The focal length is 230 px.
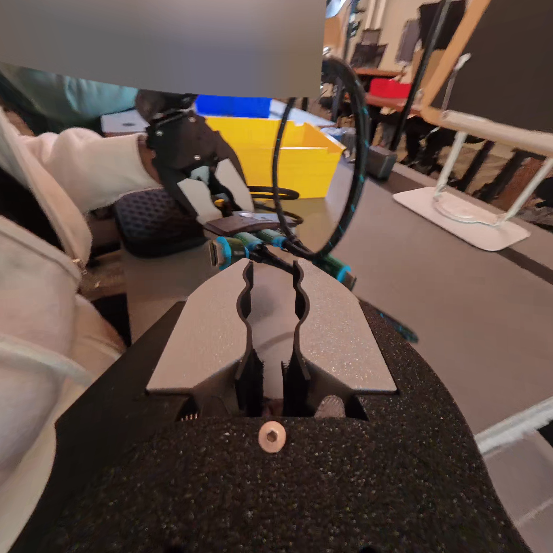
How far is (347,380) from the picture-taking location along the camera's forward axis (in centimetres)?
6.6

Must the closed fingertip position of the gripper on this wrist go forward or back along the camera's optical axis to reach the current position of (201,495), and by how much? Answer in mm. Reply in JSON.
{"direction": "back", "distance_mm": 103}

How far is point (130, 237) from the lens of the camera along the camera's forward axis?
0.325 m

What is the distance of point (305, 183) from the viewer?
1.532 feet

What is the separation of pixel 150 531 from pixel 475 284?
0.438 m

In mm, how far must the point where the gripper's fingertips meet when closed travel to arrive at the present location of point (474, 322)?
295

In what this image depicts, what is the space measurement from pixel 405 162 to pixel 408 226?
97.01 inches

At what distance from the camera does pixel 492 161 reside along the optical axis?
336.1cm

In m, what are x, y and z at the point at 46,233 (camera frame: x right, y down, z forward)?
(-0.214, -0.040, 0.215)

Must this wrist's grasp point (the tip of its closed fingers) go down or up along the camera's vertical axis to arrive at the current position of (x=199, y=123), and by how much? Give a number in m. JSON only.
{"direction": "up", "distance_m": 0.166}

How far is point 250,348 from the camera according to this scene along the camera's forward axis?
0.075 metres

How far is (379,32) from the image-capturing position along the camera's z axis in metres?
2.815

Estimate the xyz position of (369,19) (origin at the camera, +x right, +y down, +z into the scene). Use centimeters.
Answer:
(175.0, -484.3, 437.1)

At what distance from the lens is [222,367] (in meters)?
0.068

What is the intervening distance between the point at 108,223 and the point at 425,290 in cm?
53.1

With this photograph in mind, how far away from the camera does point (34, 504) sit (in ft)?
0.474

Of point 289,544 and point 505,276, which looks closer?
point 289,544

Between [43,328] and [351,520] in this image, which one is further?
[43,328]

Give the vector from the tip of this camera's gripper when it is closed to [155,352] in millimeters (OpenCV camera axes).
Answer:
(-36, 32, -72)

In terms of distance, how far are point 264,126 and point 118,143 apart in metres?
0.366

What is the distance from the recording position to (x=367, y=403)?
61mm

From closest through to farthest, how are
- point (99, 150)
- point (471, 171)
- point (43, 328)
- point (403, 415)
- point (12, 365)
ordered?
point (403, 415) < point (12, 365) < point (43, 328) < point (99, 150) < point (471, 171)

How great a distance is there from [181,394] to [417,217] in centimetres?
54.0

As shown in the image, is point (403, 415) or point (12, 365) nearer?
point (403, 415)

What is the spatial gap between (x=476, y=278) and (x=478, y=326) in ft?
0.333

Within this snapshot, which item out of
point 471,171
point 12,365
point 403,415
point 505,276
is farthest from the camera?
point 471,171

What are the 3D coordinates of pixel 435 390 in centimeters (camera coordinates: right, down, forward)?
(4.4, 3.1, 6.4)
